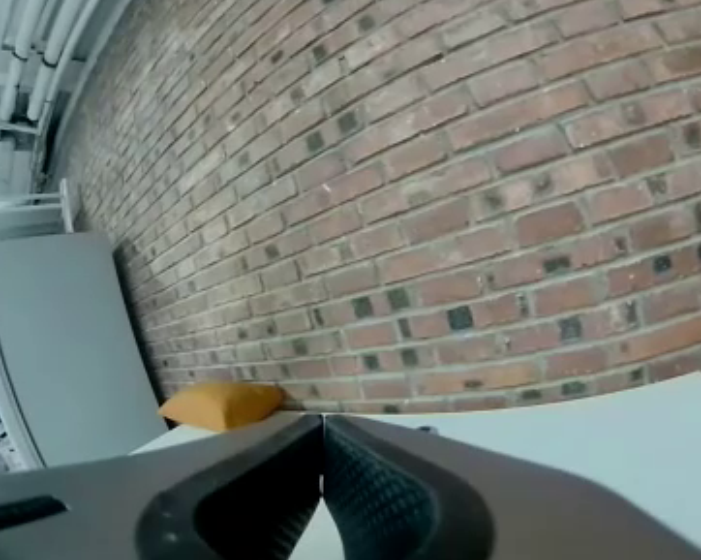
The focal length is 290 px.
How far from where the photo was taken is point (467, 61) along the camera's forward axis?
1.342ft

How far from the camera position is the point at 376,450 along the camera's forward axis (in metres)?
0.080

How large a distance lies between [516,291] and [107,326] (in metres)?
1.266

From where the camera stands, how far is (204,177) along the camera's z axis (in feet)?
2.364

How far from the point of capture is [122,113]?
0.892 metres

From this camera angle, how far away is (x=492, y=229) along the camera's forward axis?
0.454 meters

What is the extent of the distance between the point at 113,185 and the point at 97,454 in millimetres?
1091

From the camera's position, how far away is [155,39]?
0.738 meters

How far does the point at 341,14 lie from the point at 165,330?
3.650 feet

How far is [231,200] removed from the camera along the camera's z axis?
0.689 m

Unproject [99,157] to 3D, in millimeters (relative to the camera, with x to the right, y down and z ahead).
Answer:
(-1186, -593, 1046)

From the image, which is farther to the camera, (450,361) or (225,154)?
(225,154)

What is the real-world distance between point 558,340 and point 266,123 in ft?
2.362

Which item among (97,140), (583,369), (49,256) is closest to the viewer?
(583,369)

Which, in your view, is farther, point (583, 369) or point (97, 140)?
point (97, 140)

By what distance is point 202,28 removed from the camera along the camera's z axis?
2.084 ft

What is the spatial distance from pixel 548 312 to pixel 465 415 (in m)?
0.227

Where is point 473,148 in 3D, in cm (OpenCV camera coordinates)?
(20.2, -21.2, 44.0)

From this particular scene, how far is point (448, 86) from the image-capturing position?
1.421ft

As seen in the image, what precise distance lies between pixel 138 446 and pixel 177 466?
124.2cm

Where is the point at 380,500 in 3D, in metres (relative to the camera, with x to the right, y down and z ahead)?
(0.010, 0.063, 0.073)

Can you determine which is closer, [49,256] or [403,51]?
[403,51]

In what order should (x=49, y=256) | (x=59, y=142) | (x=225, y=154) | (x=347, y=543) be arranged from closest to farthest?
(x=347, y=543), (x=225, y=154), (x=49, y=256), (x=59, y=142)
